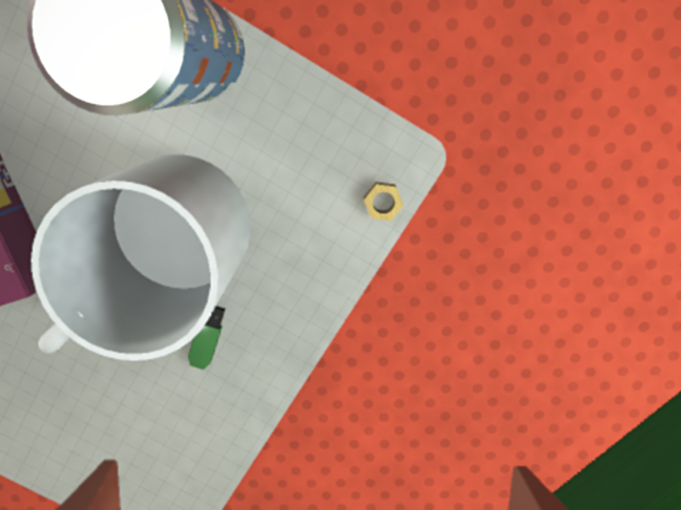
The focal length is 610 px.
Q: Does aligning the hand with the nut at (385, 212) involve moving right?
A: yes
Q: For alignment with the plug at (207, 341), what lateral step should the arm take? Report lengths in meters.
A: left by 0.06 meters
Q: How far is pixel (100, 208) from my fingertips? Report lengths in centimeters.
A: roughly 23 centimeters
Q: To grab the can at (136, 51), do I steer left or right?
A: left
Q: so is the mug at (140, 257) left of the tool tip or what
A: yes
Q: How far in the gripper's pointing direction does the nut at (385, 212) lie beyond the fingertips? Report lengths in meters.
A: roughly 0.21 meters
